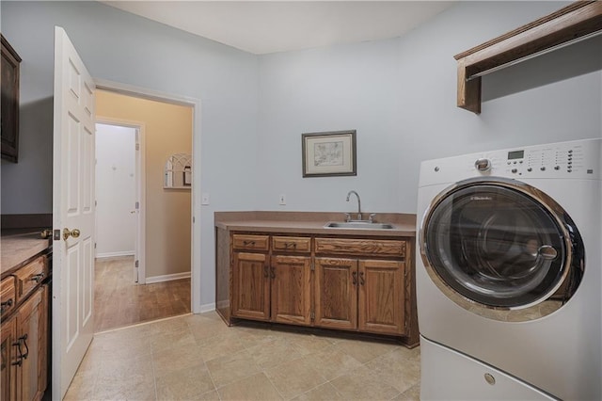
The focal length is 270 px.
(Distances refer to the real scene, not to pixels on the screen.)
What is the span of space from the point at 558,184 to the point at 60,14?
309 cm

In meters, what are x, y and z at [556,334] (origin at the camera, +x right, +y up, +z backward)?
(0.88, -0.46, -0.95)

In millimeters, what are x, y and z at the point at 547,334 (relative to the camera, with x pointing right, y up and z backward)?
(867, -471, -965)

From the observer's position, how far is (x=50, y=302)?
1.42 metres

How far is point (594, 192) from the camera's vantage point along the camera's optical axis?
2.94 feet

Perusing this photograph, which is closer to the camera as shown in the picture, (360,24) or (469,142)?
(469,142)

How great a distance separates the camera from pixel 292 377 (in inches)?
63.3

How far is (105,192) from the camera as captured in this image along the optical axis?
488 centimetres

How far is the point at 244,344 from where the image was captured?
1.99m

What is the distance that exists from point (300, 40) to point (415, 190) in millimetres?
1731

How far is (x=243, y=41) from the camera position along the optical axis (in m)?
2.61

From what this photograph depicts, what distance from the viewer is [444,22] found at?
6.91ft

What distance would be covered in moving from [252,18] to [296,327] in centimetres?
256

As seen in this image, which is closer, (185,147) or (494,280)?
(494,280)

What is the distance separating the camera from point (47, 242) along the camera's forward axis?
4.55 feet

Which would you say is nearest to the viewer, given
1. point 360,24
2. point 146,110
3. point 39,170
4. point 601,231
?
point 601,231

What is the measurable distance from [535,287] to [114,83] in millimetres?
2856

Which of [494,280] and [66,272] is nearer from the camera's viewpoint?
[494,280]

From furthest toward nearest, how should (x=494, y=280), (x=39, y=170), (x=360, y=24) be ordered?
(x=360, y=24)
(x=39, y=170)
(x=494, y=280)

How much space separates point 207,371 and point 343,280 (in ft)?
3.44

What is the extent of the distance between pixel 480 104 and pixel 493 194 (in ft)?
3.41

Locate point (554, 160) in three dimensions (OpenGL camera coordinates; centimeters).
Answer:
(91, 14, -98)

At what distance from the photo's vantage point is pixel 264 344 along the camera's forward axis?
1977 mm
